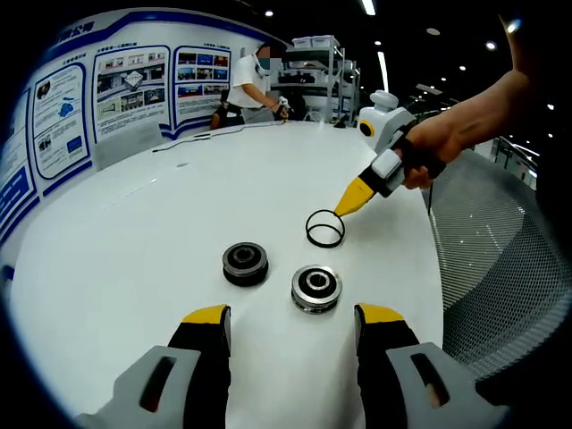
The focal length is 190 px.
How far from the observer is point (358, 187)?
198 mm

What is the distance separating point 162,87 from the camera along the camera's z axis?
138.0 centimetres

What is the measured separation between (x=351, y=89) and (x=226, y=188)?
12.027 feet

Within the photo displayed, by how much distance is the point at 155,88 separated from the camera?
51.85 inches

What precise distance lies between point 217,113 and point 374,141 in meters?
2.596

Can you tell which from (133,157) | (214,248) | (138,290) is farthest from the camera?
(133,157)

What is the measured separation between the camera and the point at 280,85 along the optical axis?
2130 millimetres

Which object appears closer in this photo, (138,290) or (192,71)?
(138,290)

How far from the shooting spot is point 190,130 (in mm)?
2037

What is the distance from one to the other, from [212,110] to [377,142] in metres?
2.692

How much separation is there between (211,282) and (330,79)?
2554mm

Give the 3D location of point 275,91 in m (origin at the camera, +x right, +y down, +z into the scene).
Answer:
(-0.207, -1.889, 2.342)

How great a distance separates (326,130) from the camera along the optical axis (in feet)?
3.610

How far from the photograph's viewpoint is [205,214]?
0.256 metres

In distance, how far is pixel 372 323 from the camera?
82mm

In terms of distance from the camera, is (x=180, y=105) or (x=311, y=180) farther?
(x=180, y=105)

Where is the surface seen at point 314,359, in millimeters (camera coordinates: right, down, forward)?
(17, 101, 108)

